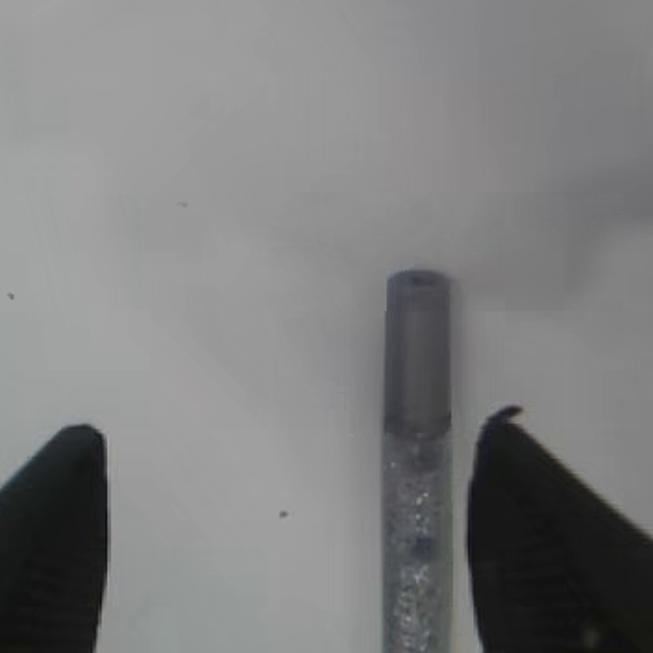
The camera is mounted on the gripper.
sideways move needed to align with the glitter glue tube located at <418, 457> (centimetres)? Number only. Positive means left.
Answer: -2.8
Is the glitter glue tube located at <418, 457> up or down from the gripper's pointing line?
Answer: down
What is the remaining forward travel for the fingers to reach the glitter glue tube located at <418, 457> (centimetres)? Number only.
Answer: 5.8
